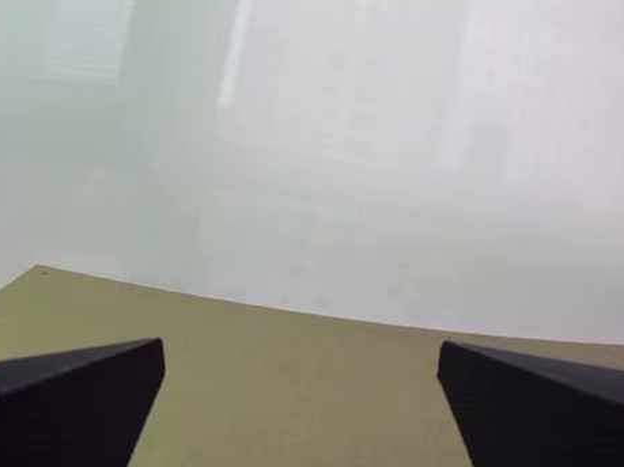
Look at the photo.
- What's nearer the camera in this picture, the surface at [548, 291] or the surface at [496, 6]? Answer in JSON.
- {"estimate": "surface at [496, 6]"}
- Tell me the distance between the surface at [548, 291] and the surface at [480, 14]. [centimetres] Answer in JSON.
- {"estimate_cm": 41.1}
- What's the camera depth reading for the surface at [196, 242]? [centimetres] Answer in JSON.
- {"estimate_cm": 56.0}
